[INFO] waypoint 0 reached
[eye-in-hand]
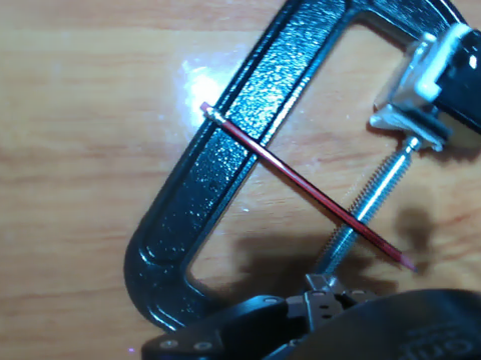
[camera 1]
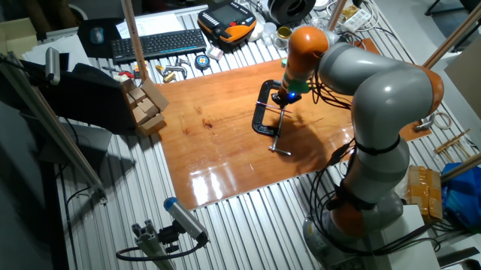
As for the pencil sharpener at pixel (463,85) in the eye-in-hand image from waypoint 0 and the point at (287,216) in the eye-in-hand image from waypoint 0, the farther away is the point at (287,216) in the eye-in-hand image from waypoint 0.
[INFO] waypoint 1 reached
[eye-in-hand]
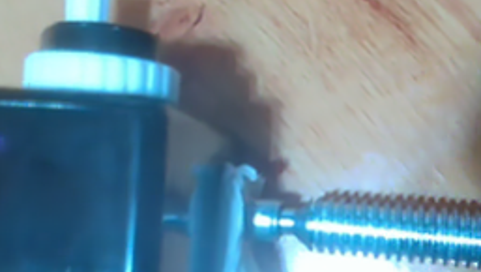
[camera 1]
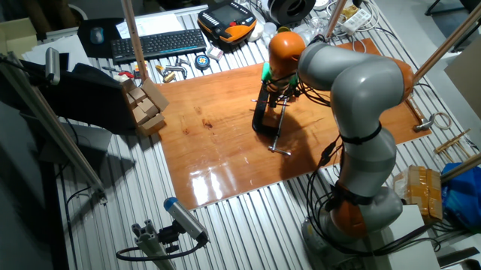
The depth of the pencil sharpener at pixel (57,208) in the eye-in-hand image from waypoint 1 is 170 mm.
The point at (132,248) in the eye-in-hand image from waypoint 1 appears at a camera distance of 167 mm.
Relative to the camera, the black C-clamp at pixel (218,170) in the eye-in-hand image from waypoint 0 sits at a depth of 314 mm.
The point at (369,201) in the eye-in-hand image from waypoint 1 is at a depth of 224 mm.
